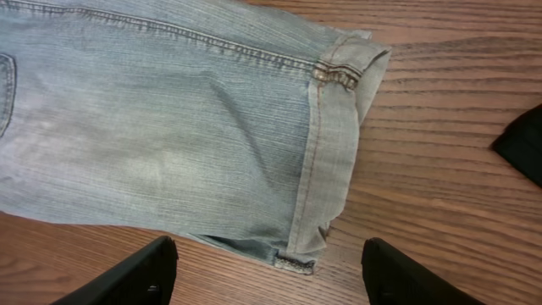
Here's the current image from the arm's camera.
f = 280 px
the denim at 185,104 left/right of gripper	left
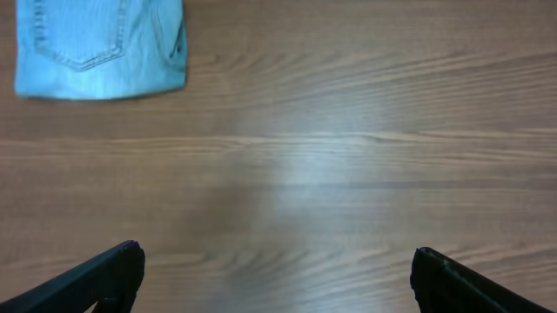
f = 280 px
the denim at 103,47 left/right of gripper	left
